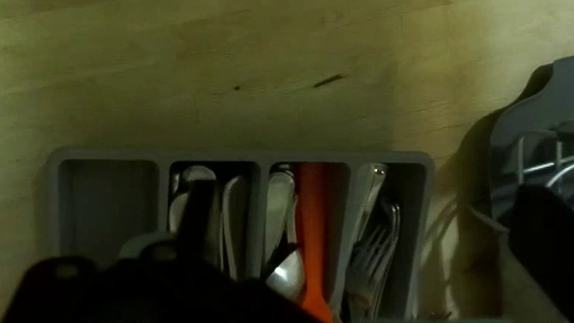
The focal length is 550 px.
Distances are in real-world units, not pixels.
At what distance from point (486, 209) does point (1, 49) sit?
36.6 centimetres

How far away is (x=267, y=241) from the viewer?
400 mm

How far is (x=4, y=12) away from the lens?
333 millimetres

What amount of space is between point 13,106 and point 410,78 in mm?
279

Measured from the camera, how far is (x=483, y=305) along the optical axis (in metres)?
0.495

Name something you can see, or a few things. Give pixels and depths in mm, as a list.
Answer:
- silver spoon [288,275]: 399 mm
- orange spoon [313,221]: 400 mm
- silver fork [372,261]: 411 mm

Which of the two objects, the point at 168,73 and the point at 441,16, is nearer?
the point at 168,73

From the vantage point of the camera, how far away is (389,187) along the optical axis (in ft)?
1.390

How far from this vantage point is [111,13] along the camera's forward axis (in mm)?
348

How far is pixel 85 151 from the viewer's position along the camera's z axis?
0.332m

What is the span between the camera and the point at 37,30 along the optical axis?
1.118 ft

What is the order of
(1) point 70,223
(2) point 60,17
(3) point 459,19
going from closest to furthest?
1. (2) point 60,17
2. (1) point 70,223
3. (3) point 459,19

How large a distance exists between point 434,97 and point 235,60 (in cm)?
15.5

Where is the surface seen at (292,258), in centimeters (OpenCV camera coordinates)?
(0.4, 7.0, 40.1)

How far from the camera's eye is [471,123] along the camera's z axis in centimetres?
43.5

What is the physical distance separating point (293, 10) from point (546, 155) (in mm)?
213

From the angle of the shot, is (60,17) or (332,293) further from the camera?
(332,293)

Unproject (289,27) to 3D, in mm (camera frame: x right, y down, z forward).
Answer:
(1, -93, 379)
